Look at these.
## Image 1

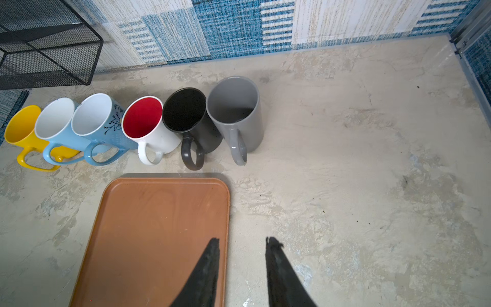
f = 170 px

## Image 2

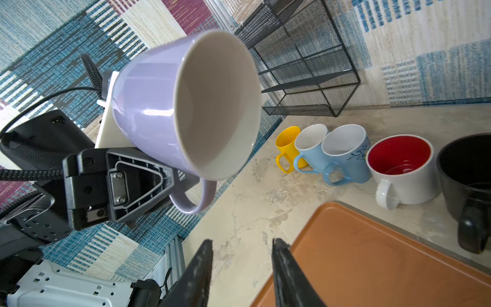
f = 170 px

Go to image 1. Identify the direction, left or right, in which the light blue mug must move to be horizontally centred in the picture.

right

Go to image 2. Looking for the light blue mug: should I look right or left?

right

